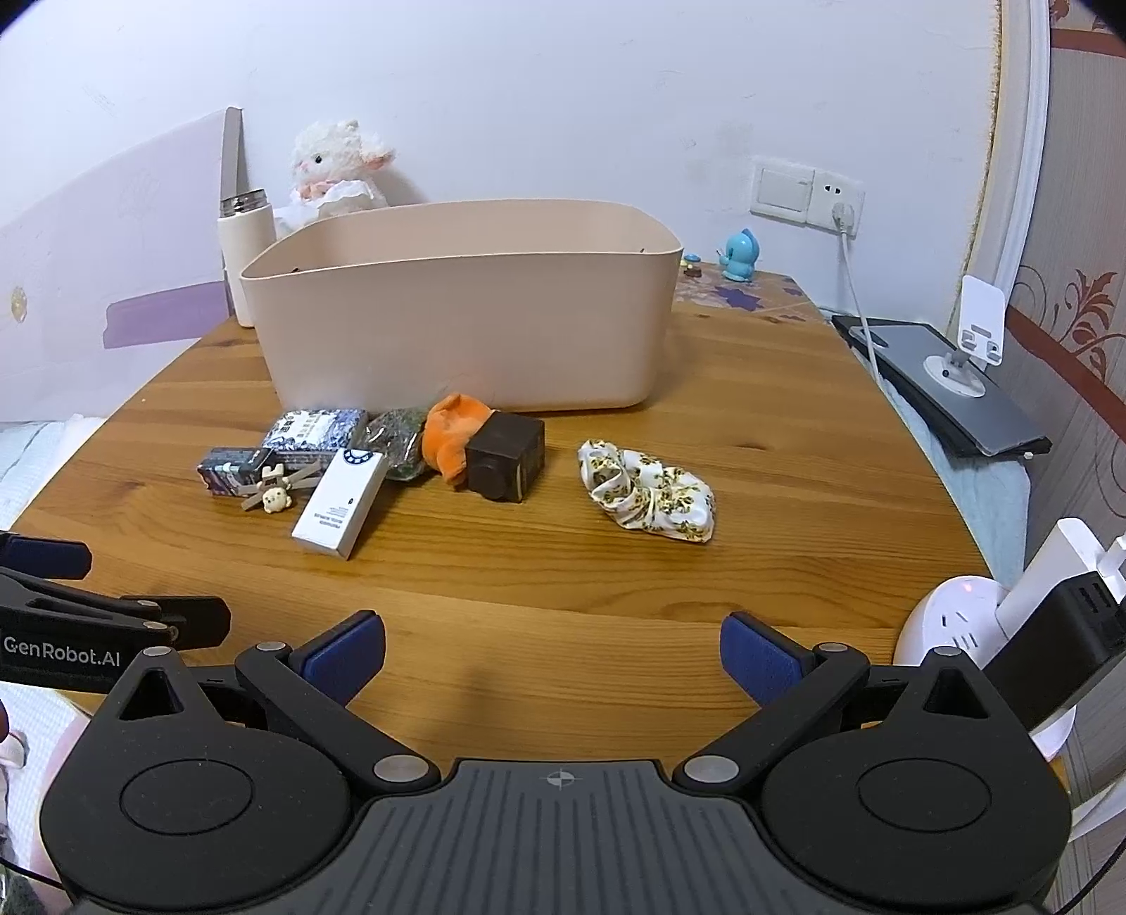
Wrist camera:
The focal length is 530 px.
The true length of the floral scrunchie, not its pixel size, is 8 centimetres.
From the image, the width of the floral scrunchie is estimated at 4 centimetres.
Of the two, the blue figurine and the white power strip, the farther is the blue figurine.
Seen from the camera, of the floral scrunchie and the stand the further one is the stand.
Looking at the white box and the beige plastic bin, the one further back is the beige plastic bin.
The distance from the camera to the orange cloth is 29 centimetres.
